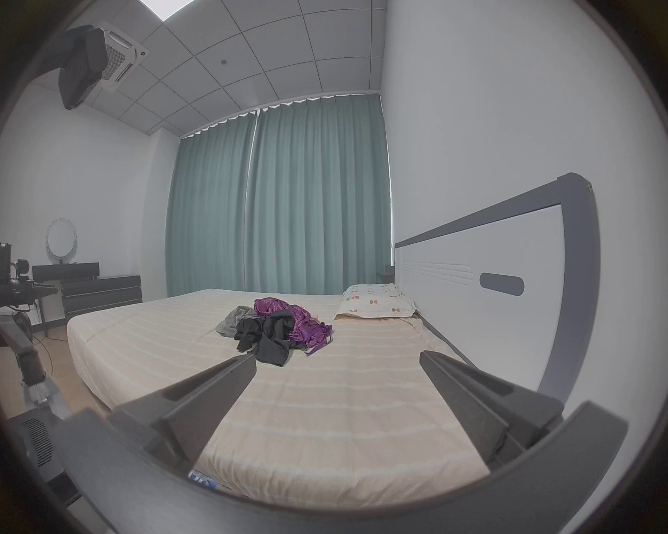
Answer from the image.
est. distance the spot at (412, 116) to the spot at (212, 211) (feet): 8
the spot at (206, 123) distance from viewpoint (feet): 7
distance from camera to the spot at (175, 186) (feet): 7
